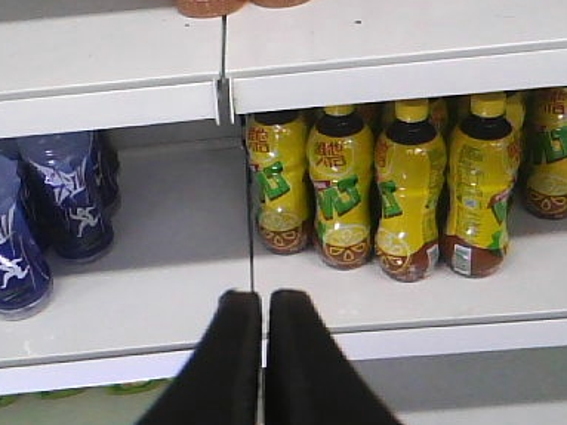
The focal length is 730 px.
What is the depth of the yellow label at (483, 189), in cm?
66.8
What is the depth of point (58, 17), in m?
0.665
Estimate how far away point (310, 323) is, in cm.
10.2
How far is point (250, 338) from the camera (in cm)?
9.8
